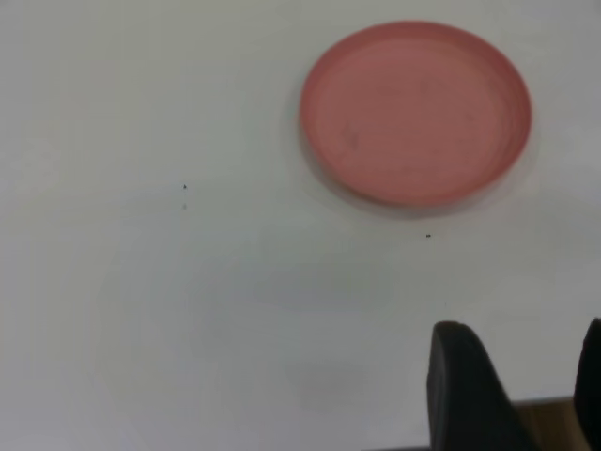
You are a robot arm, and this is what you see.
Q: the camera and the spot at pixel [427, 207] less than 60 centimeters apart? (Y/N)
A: Y.
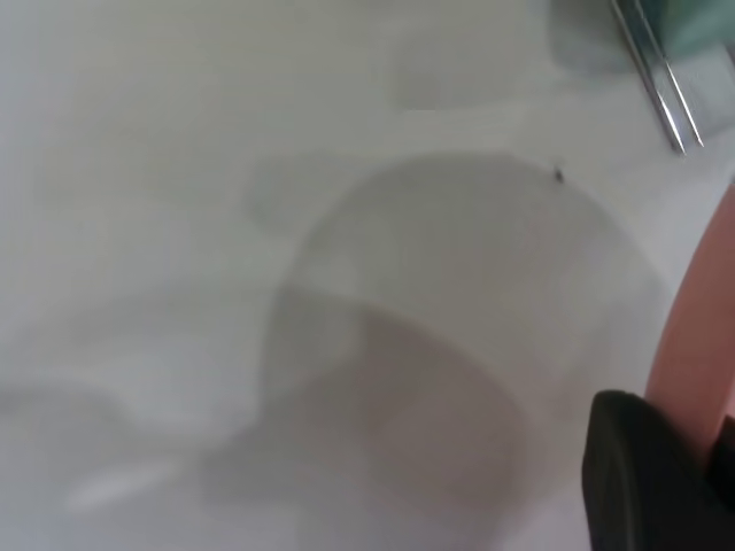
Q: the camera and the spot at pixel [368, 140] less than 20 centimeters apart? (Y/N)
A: N.
